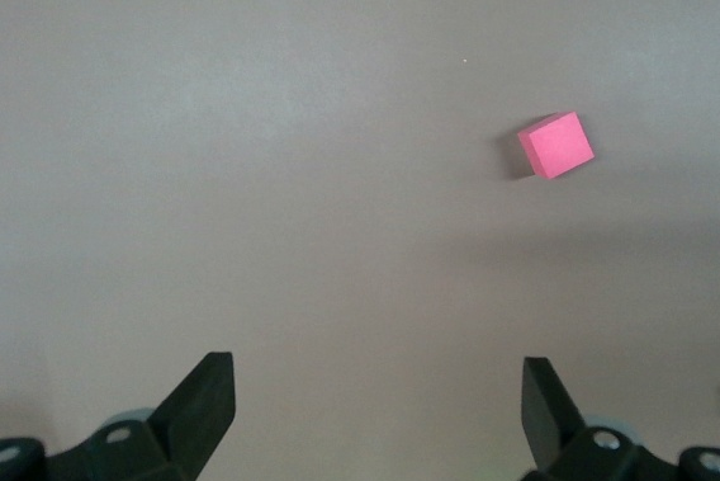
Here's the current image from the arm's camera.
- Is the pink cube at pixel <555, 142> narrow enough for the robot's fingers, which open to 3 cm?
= no
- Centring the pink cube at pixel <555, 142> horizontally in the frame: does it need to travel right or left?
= left
